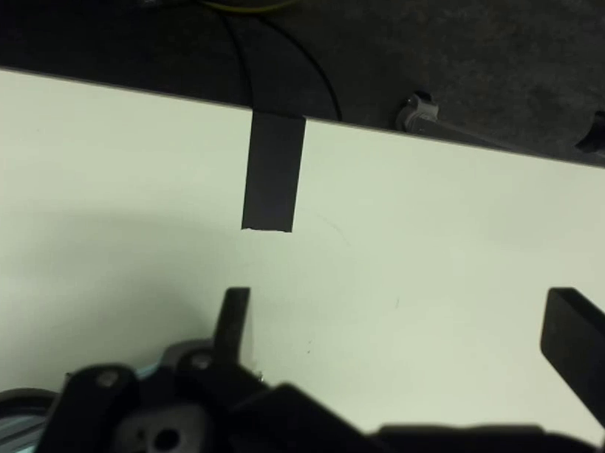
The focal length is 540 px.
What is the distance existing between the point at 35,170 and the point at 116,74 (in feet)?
2.517

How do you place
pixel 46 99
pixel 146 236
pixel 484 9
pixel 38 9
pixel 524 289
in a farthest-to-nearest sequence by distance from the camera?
pixel 484 9
pixel 38 9
pixel 524 289
pixel 146 236
pixel 46 99

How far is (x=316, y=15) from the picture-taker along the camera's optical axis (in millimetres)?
1198

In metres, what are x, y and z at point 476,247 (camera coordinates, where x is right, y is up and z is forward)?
(0.182, -0.022, 0.572)

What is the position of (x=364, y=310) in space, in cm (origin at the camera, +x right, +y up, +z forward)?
(6.5, -8.9, 57.1)

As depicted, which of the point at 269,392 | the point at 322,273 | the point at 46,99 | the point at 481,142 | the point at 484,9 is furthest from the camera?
the point at 481,142

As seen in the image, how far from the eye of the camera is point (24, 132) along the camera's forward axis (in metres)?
0.455

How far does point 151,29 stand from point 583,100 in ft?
3.439

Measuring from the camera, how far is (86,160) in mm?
471

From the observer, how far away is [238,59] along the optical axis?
1.199 meters

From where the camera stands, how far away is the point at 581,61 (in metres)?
1.343

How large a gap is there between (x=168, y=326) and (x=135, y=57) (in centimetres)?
80.7

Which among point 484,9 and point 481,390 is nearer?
point 481,390

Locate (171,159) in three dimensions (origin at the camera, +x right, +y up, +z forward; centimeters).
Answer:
(-11.8, 6.0, 48.5)

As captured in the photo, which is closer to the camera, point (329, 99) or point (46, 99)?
point (46, 99)

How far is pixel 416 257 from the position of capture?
56.3cm

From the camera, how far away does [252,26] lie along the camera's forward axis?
1.182 m

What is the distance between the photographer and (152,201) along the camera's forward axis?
493 millimetres

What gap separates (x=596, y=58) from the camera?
4.421 feet

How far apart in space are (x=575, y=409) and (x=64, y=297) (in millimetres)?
605

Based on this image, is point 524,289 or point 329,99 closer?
point 524,289

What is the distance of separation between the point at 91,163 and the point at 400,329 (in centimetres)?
35.4

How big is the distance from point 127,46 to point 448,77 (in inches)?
28.78
